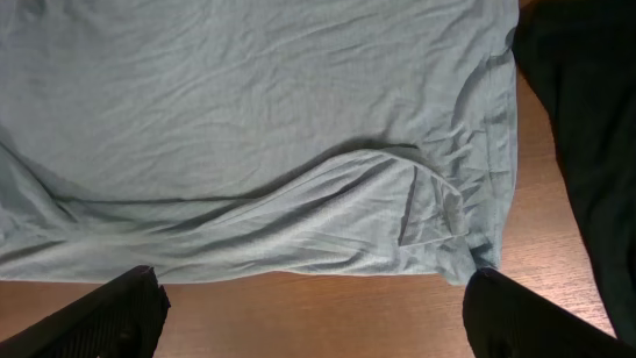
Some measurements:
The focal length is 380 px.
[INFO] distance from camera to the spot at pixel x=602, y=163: 13.6 inches
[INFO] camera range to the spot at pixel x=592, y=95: 13.4 inches
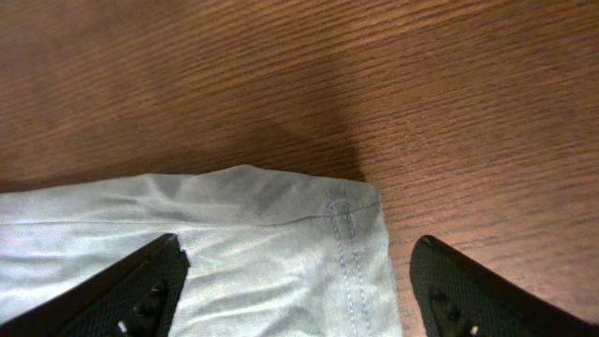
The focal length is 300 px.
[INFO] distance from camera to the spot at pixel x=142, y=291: 2.8 inches
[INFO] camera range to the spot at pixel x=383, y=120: 4.9 inches
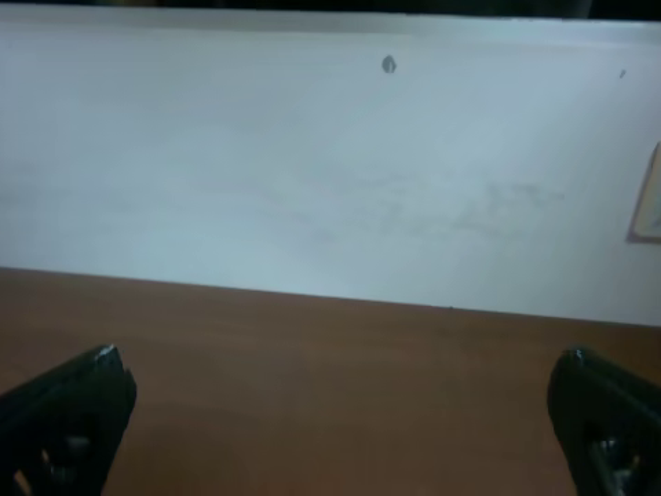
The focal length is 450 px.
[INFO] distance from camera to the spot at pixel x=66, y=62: 23.3 inches
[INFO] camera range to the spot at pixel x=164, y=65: 22.7 inches
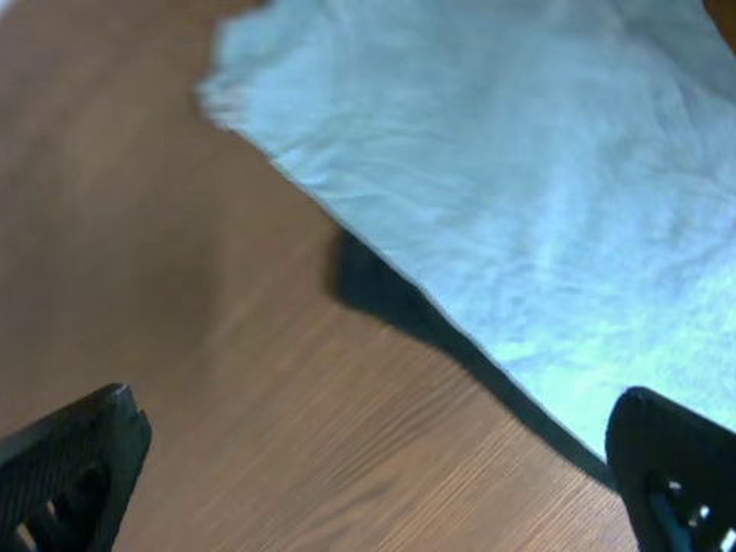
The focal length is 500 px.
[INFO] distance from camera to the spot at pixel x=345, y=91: 12.3 inches
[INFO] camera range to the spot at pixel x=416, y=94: 11.9 inches
